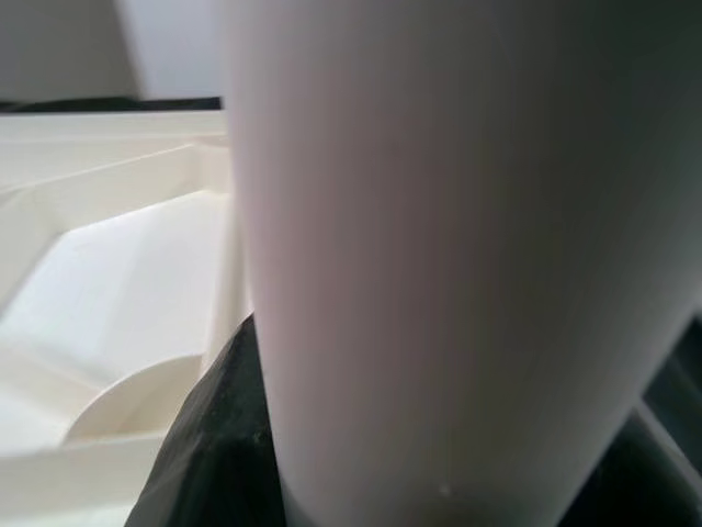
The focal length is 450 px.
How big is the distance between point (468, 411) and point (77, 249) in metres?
0.239

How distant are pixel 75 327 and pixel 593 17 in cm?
21.5

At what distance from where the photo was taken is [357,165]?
4.8 centimetres

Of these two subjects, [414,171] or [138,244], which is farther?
[138,244]

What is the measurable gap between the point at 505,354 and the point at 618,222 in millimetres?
19

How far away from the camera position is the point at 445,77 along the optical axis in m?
0.043

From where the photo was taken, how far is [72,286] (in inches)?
8.43

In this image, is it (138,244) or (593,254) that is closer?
(593,254)

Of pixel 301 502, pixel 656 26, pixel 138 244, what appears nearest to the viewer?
pixel 656 26

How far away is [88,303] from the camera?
0.671ft

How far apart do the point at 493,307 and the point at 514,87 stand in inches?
0.92

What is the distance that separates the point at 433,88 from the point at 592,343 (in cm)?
3.6

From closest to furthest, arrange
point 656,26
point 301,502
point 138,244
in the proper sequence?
point 656,26
point 301,502
point 138,244

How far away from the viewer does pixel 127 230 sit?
24.4cm

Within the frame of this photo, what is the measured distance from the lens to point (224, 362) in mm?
69

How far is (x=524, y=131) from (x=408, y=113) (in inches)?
0.45

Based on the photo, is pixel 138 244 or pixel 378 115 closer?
pixel 378 115

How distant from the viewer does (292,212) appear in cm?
5.4

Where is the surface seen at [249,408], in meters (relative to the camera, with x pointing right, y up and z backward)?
(-0.014, -0.020, -0.060)

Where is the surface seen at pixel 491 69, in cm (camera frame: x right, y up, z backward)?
(1.3, 1.8, -4.2)

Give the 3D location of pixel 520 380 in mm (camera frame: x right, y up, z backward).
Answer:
(21, -15, -55)

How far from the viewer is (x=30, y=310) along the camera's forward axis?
20.1cm

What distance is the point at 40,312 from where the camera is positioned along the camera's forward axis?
200 mm
